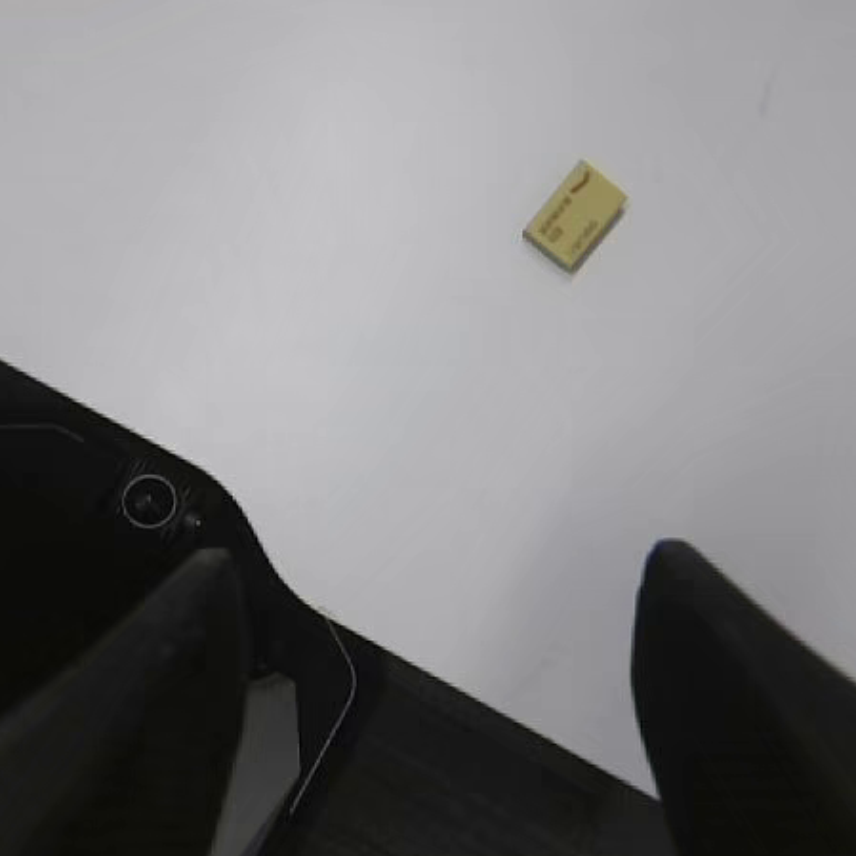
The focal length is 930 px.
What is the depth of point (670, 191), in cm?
33.5
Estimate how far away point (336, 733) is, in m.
0.928
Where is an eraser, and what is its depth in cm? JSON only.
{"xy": [584, 208], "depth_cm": 32.3}
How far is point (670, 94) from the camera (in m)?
0.336
